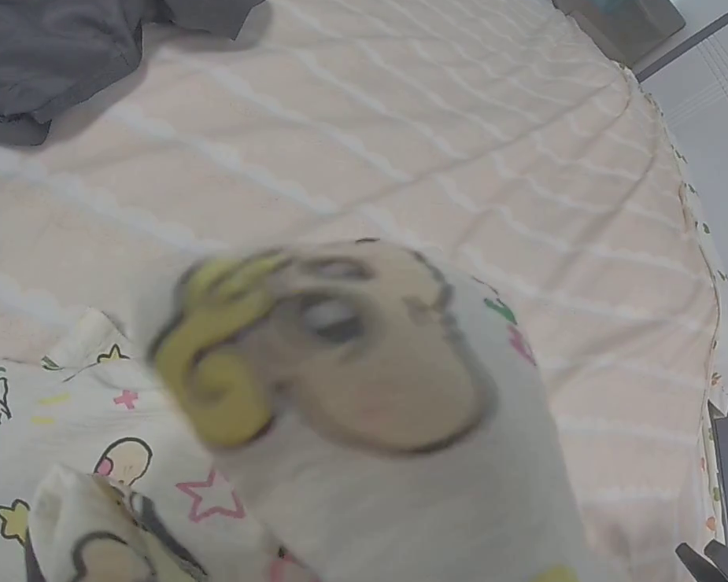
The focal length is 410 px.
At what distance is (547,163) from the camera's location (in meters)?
0.492

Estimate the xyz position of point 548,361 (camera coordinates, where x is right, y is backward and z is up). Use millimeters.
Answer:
(184, -379, -71)

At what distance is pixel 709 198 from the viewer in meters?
0.685

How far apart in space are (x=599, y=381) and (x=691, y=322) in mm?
178

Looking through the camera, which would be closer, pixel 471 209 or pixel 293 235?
pixel 293 235

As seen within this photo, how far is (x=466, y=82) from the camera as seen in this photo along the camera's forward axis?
0.523m

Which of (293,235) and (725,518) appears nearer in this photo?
(293,235)

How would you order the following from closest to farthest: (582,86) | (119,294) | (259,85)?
(119,294) → (259,85) → (582,86)

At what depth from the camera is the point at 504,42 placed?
24.94 inches

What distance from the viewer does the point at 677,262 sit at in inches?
16.74

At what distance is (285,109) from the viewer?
0.364m

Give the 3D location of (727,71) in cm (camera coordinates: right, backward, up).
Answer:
(88.8, -71.0, 61.5)

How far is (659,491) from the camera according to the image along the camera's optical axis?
367mm

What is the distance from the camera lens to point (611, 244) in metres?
0.438

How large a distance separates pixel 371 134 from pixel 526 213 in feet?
0.648

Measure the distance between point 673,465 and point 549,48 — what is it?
768mm

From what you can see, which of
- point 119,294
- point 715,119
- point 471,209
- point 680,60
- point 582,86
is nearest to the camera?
point 119,294

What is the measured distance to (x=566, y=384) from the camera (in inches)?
14.29

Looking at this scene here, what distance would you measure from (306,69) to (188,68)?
0.379 ft

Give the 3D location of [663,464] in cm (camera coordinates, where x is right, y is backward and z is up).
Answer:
(35.6, -38.0, -21.6)

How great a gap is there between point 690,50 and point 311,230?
4.122 ft

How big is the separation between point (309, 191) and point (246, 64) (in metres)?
0.146

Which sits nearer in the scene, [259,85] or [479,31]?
[259,85]
